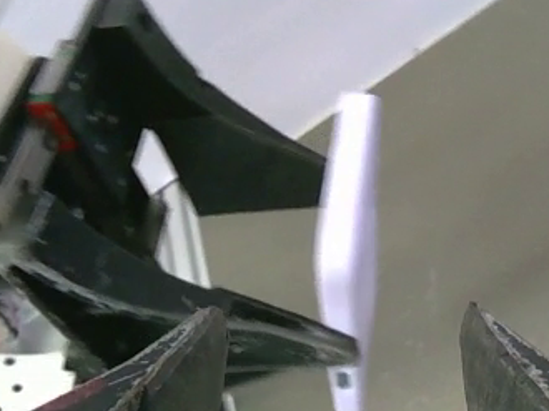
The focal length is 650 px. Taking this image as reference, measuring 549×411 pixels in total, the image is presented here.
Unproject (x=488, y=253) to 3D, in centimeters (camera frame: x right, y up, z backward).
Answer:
(17.4, -3.9, -51.3)

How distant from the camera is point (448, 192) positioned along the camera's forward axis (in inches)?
22.18

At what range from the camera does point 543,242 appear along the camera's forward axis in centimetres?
48.9

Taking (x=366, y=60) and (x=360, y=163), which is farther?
(x=366, y=60)

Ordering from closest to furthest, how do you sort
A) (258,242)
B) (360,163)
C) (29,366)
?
(360,163) → (29,366) → (258,242)

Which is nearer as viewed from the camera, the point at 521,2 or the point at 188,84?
the point at 188,84

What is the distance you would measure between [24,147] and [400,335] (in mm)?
389

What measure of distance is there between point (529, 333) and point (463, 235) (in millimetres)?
105

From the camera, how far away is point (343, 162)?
8.27 inches

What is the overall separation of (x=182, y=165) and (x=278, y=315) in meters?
0.090

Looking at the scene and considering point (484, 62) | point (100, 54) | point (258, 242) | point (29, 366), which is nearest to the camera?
point (100, 54)

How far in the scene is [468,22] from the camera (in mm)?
639

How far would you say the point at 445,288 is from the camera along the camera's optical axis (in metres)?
0.523

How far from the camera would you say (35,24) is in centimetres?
63.2

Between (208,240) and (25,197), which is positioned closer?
(25,197)

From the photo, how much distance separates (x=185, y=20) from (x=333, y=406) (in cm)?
38.9

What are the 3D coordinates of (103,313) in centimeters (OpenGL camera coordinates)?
(-4.9, -3.2, -19.8)

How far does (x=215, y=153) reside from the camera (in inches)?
10.72

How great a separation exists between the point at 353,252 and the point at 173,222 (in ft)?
1.935

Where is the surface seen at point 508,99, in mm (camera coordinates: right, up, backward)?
(210, 96, -569)

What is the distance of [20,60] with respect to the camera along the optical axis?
0.719 feet

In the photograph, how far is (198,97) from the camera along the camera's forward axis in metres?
0.256

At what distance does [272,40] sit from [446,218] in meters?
0.270
